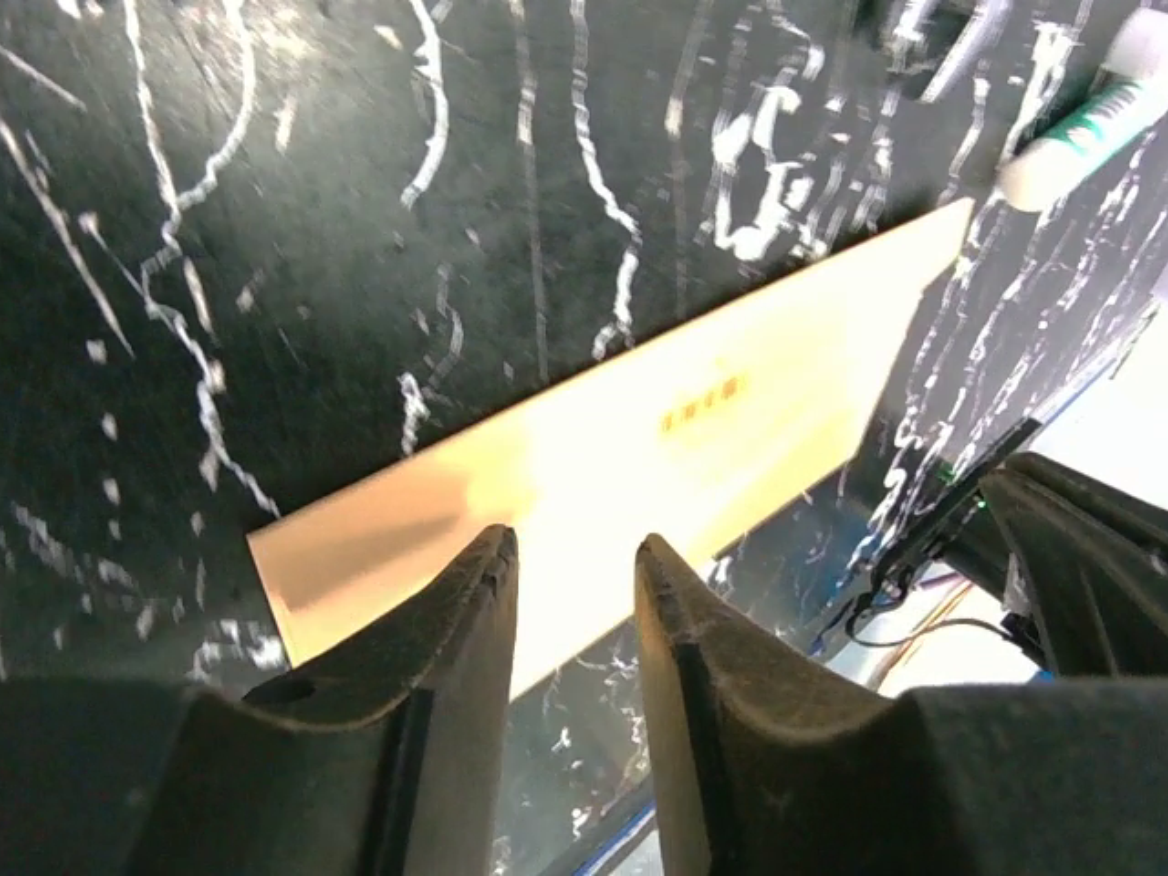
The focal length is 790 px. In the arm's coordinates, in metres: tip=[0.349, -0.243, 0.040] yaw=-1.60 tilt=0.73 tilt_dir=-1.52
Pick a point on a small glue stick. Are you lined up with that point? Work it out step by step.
Small glue stick: pixel (1159, 44)
Spot straight below the gripper: (503, 476)
Gap right in the picture: about 0.258 m
Gap up in the picture: about 0.026 m
Picture right, in the arm's axes = (cos(yaw), sin(yaw)) = (cos(-1.60), sin(-1.60)) = (-0.029, -1.000)
Picture up, in the arm's axes = (-sin(yaw), cos(yaw)) = (1.000, -0.029)
Move = gap right * picture right + gap up * picture up = 0.258 * (-0.029, -1.000) + 0.026 * (1.000, -0.029) = (0.019, -0.259) m
New position = tip + move = (0.349, -0.243) + (0.019, -0.259) = (0.368, -0.502) m
Distance to move = sqrt(0.019^2 + (-0.259)^2) = 0.260 m
Lined up (within 0.02 m)? 0.260 >= 0.02, so no
